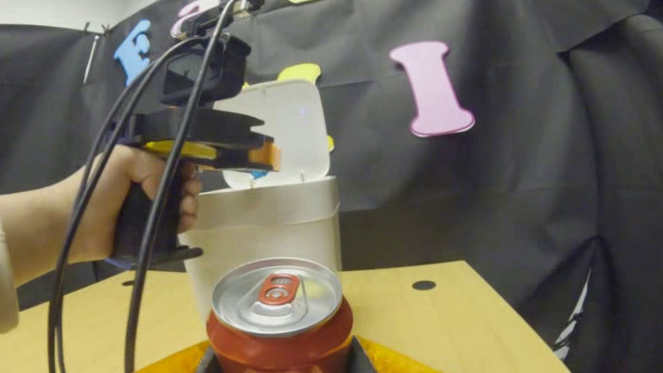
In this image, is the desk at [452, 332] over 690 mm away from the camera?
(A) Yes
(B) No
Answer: (B) No
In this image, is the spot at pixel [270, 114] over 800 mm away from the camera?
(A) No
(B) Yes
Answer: (A) No
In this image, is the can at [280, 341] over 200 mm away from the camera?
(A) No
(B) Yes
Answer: (A) No
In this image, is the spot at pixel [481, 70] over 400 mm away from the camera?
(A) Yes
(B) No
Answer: (A) Yes
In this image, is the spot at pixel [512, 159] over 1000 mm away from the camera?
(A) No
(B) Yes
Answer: (A) No
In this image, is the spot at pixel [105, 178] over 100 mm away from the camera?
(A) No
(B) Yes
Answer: (B) Yes
